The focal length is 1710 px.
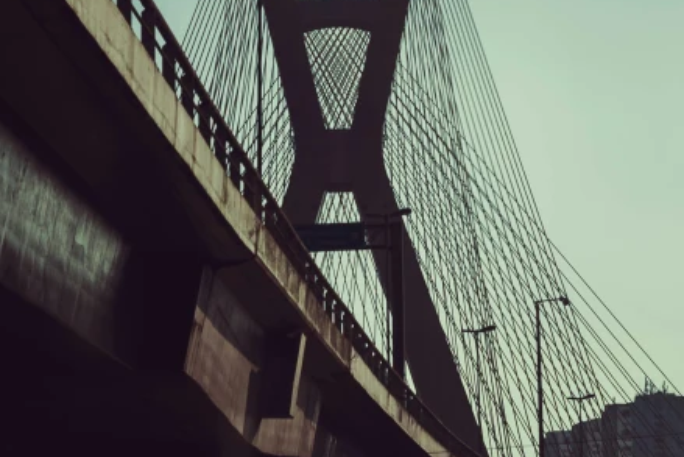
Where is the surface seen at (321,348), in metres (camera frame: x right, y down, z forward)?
(-0.39, 2.32, 33.31)

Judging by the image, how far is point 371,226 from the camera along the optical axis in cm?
4894

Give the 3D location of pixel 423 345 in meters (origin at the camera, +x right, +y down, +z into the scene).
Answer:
(2.35, 3.39, 49.90)

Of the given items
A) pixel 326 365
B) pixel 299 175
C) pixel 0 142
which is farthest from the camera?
pixel 299 175

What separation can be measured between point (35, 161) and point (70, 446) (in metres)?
16.6

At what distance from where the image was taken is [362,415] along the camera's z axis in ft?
138

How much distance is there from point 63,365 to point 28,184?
5880 millimetres

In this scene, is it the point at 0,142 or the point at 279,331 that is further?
the point at 279,331

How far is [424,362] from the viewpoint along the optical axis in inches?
1979

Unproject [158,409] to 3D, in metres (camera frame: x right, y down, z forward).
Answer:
(-2.93, 2.88, 27.38)

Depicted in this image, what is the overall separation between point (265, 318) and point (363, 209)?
19.3 m

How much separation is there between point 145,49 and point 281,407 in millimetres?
13431

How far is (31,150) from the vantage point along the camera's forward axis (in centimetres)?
1808

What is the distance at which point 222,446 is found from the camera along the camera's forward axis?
31.8m

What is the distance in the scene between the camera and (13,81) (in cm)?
1631

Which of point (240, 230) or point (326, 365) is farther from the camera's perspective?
point (326, 365)

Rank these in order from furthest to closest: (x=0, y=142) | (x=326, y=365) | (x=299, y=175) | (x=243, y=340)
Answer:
(x=299, y=175), (x=326, y=365), (x=243, y=340), (x=0, y=142)

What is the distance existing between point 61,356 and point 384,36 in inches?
1031

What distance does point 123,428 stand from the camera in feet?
99.6

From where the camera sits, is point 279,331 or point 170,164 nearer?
point 170,164

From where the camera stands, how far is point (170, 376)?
2387cm

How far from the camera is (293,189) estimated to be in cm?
4855

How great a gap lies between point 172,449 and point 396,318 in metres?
21.1
